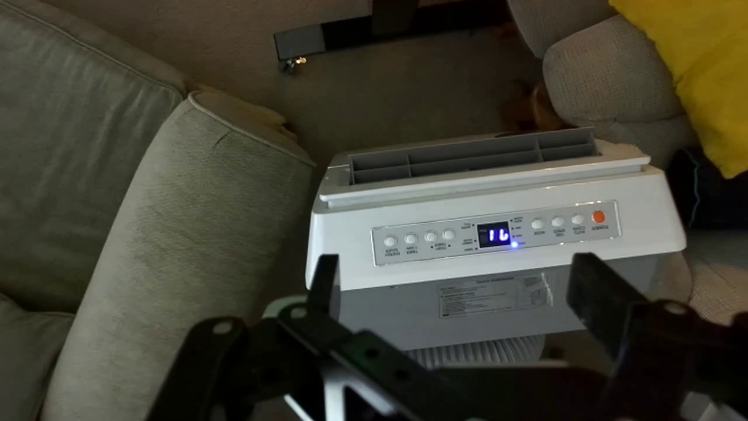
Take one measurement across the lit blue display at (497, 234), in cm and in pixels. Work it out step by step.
Actual span ≈ 3.9 cm
Edge pixels: (478, 236), (509, 233)
Apparent span = √((509 − 478)² + (236 − 233)²) = 31 px
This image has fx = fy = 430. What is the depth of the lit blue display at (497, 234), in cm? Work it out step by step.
Depth = focal length × actual span / apparent span = 430 × 3.9 / 31 = 54.1 cm
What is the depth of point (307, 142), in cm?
132.6
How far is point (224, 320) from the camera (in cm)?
10.7
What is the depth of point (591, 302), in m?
0.14
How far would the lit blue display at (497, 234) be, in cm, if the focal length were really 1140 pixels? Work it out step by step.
Depth = focal length × actual span / apparent span = 1140 × 3.9 / 31 = 143.4 cm
